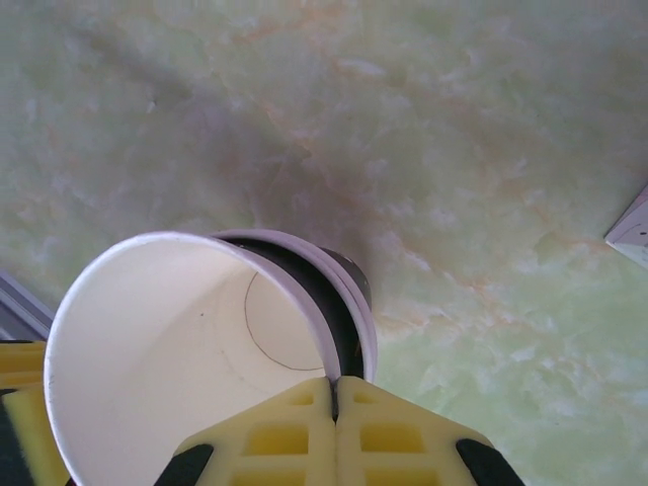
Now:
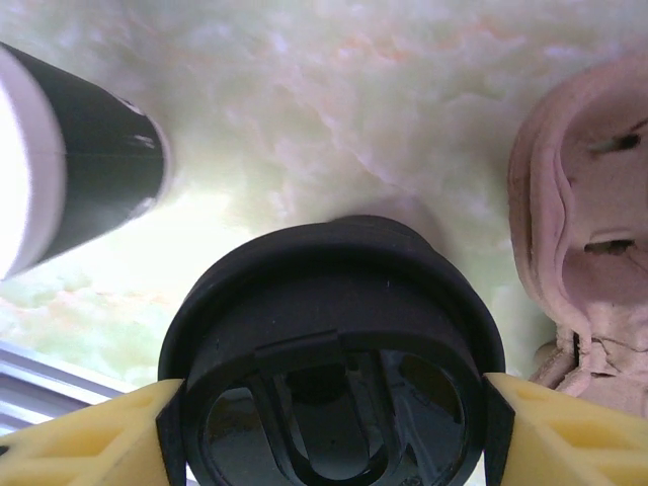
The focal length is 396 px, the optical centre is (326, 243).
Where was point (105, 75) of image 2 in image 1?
[541, 393]
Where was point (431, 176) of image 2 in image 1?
out of view
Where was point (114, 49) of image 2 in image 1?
[559, 378]
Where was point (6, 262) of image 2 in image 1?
out of view
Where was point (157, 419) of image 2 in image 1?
on the gripper
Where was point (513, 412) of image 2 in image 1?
on the gripper
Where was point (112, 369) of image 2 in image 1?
out of view
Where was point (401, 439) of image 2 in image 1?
out of view
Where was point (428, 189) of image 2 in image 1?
out of view
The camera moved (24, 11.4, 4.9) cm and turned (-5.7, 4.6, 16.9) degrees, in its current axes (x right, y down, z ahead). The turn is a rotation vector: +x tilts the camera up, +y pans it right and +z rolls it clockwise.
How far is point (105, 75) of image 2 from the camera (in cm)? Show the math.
In image 1: (541, 393)
Lens distortion: small
Without the rotation = (541, 393) rotated by (5.7, -4.6, -16.9) degrees = (523, 286)
Shift in x = 523 - 105 = 418 px
Pixels from centre = 523 - 326 = 197 px
Depth = (focal length * move right - pixels from centre * move ahead) / shift = (396 * 24 - 197 * 4.9) / 418 = (9504 - 965.3) / 418 = 8538.7 / 418 = 20.4 cm
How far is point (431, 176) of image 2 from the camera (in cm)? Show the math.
In image 1: out of view, so can't triangulate
Estimated depth ≈ 19.8 cm
